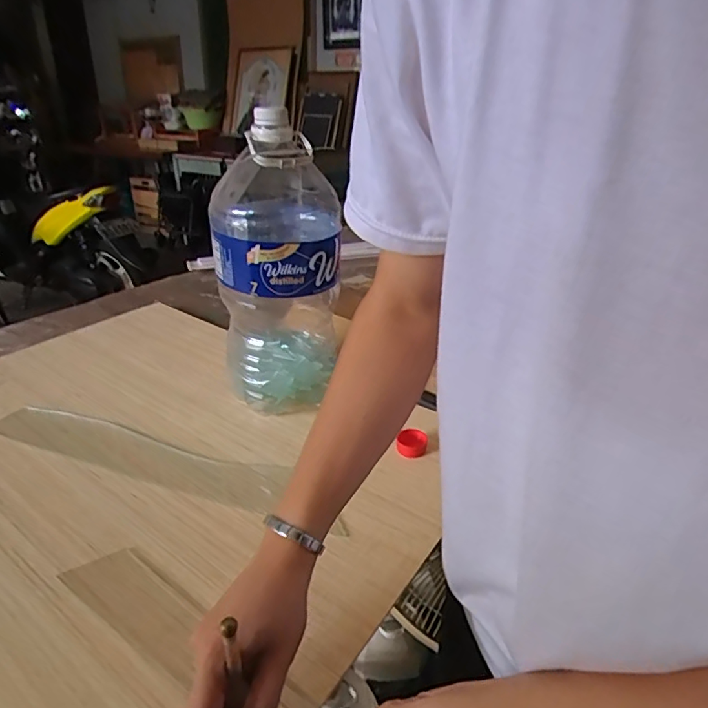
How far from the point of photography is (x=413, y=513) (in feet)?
1.89

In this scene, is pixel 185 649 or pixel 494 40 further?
pixel 185 649

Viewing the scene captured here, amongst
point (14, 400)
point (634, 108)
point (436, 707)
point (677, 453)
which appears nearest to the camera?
point (634, 108)

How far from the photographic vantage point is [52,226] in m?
2.51

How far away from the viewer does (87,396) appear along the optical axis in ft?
2.53

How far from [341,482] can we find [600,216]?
0.961 ft

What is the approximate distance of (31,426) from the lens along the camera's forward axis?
2.325 feet

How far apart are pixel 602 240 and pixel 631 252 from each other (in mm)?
11

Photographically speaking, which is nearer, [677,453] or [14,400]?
[677,453]

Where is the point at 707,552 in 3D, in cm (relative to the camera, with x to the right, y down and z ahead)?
(13.8, 7.8, 19.9)

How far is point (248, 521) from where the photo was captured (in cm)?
56.8

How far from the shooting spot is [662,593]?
0.724 feet

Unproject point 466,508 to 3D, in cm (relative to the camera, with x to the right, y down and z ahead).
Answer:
(7.6, 10.4, 34.1)

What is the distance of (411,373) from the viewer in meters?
0.44

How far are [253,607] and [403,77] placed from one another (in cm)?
34.9

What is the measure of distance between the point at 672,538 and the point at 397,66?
0.827 ft

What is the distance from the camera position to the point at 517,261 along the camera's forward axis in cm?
23.8

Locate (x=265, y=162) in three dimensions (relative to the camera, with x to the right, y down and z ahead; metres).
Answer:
(-0.099, -0.216, 0.573)

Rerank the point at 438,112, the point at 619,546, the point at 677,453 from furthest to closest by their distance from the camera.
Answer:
the point at 438,112 → the point at 619,546 → the point at 677,453

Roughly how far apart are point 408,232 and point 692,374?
208 mm

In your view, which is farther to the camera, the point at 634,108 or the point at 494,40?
the point at 494,40

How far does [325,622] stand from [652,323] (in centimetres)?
39.6

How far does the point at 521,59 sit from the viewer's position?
0.21 m
